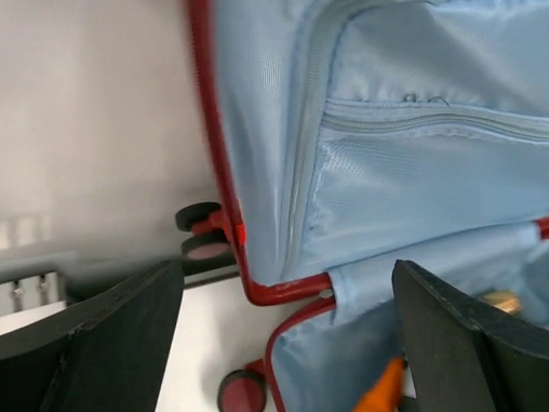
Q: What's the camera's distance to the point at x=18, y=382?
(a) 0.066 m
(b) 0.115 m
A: a
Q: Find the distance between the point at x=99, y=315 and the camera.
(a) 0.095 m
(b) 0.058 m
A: a
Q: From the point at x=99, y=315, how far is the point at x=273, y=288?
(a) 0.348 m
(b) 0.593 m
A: a
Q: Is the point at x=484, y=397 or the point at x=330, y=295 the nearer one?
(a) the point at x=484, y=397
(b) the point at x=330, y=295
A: a
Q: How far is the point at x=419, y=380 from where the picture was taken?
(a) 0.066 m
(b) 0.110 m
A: b
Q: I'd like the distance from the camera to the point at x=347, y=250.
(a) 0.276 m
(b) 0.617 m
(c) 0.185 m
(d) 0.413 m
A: d
